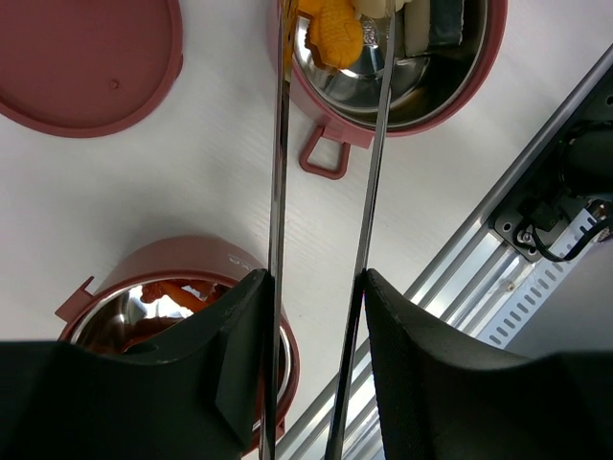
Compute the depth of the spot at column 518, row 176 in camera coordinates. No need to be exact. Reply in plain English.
About 0.34 metres from the camera.
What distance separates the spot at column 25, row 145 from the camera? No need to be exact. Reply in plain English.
0.26 metres.
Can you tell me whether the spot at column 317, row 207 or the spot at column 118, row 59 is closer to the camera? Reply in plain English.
The spot at column 118, row 59 is closer.
